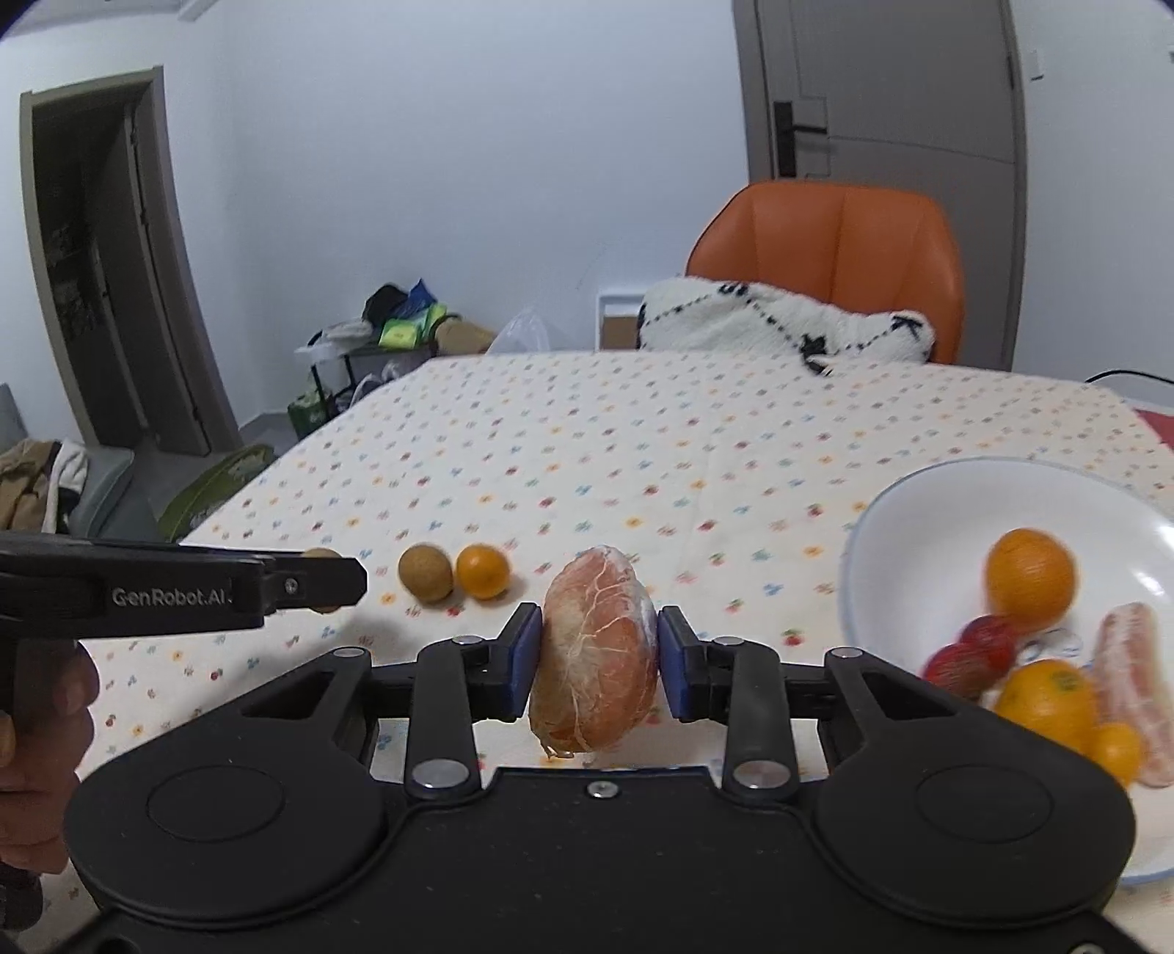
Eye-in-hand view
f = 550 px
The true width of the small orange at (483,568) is 2.4 centimetres.
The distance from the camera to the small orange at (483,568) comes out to 22.8 centimetres.
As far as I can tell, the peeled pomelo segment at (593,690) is 11.5 centimetres from the camera.
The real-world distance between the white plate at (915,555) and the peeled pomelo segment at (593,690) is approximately 15.4 centimetres.
